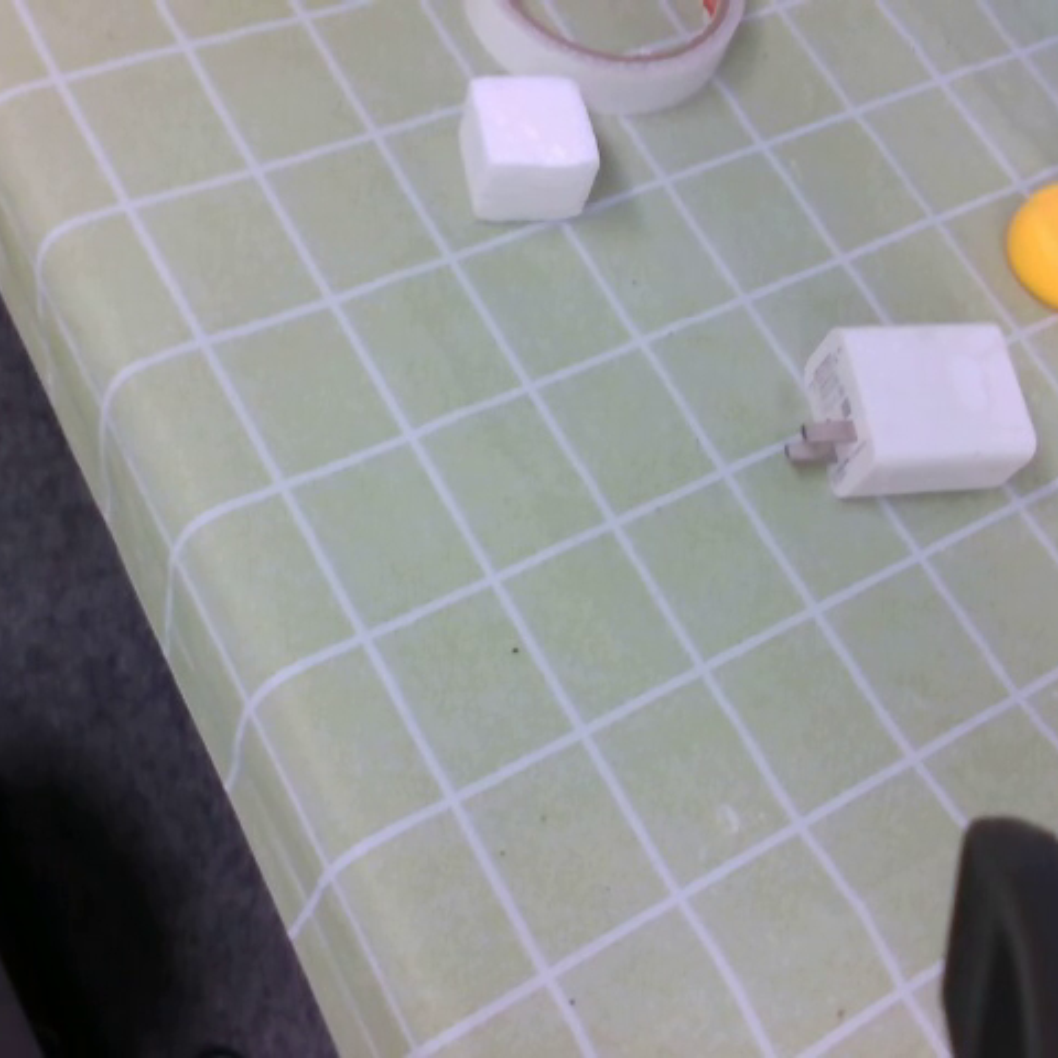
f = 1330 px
The real-world width of the white cube at pixel (523,133) is close to 1.6 inches.
